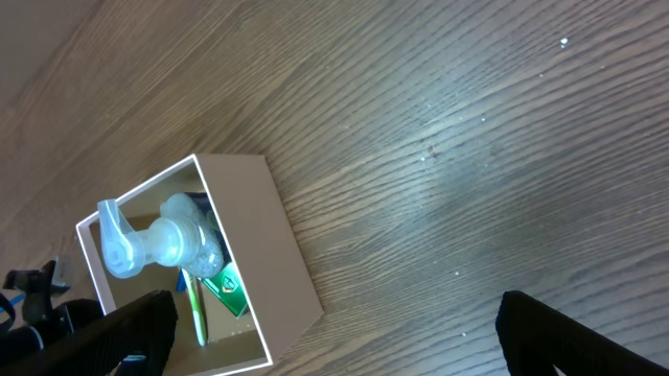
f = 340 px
The point at (118,70) is at a depth of 18.3 inches.
In the real scene, the point at (382,287) and the point at (165,41) are separated by 15.6 inches, point to point.
From where the picture was taken, the point at (165,41) is about 16.8 inches away.
The direct distance between the point at (206,302) and the point at (275,303) works out to 6.9 inches.
The nearer to the camera, of the point at (206,302) and the point at (275,303), is the point at (275,303).
The depth of the point at (480,36) is 11.3 inches.
